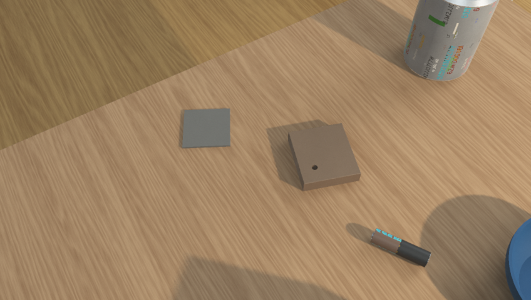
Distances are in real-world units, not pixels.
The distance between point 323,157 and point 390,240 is 4.0 inches.
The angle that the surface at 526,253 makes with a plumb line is 50°.
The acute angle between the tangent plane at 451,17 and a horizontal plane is 90°.
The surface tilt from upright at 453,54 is 0°.
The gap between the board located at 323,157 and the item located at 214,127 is 2.3 inches.
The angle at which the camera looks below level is 55°.
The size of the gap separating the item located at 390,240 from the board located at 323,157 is 2.2 inches.
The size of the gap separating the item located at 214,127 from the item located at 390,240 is 6.5 inches.
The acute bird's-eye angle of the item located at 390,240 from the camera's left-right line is 28°.
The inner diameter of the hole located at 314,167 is 0.2 inches.
